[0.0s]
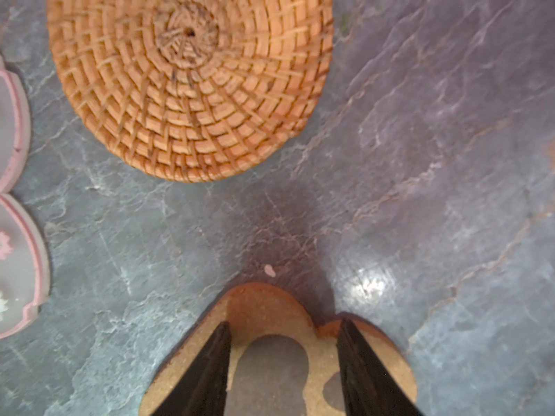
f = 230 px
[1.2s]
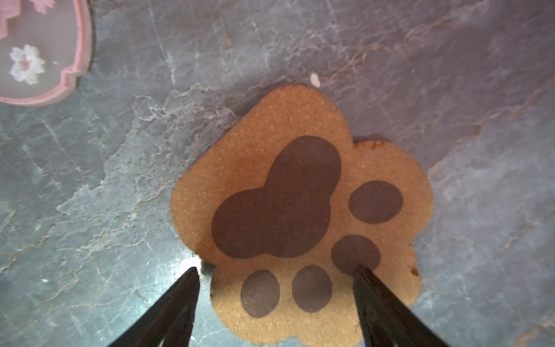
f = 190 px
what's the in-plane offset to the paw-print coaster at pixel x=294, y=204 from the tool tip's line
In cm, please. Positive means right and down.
[+1.1, -3.3]
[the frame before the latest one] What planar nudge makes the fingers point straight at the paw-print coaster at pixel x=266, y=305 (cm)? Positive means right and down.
[-0.5, -0.9]
